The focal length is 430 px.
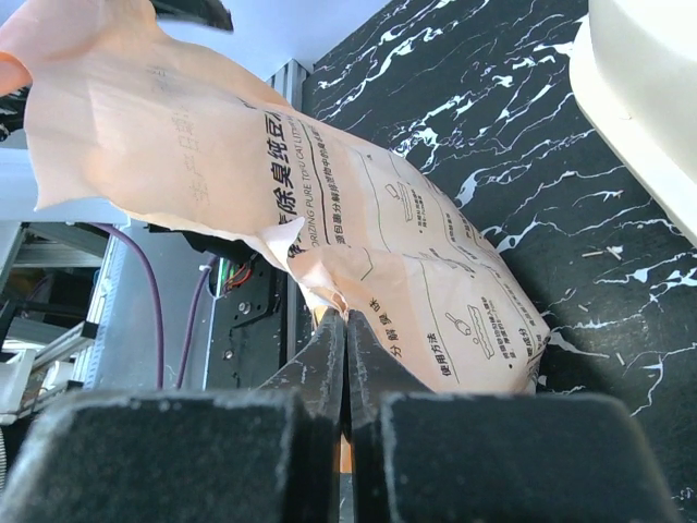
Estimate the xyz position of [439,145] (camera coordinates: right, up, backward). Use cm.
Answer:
(7.8, 10.8, -38.2)

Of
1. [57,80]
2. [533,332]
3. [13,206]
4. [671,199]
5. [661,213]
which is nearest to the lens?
[57,80]

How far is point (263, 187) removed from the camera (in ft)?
0.563

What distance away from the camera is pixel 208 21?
0.233 m

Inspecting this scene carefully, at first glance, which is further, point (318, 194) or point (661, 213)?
point (661, 213)

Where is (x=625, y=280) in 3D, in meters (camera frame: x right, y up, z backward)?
(0.159, -0.008, -0.247)

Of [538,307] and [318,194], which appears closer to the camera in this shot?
[318,194]

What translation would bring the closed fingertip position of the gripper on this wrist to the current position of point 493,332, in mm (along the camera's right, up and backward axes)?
(63, -10, -36)

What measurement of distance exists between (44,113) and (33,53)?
0.99 inches

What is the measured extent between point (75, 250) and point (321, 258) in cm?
263.4

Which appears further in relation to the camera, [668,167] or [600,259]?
[600,259]

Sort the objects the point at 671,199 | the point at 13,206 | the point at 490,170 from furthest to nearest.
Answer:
the point at 13,206 → the point at 490,170 → the point at 671,199

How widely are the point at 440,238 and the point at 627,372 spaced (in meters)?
0.127

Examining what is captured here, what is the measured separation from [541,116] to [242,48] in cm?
47.6

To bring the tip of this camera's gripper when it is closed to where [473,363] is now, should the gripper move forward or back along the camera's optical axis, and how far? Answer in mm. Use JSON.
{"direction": "forward", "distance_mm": 22}

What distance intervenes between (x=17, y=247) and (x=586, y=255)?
2.395m

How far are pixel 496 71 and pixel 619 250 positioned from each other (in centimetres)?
20.0

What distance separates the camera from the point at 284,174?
18.2 centimetres

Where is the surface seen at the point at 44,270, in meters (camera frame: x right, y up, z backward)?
(-1.916, -0.029, -2.618)

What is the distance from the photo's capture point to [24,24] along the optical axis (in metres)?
0.149

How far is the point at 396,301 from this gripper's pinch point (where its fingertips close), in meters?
0.027

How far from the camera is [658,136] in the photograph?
17.9 centimetres

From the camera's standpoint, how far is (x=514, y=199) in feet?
1.028

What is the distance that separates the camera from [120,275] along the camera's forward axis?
2.614 feet

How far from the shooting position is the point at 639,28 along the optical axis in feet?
0.487

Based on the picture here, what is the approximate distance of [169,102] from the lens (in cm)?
16.3

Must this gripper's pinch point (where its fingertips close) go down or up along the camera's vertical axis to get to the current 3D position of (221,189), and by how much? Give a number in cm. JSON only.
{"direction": "up", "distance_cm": 4.8}
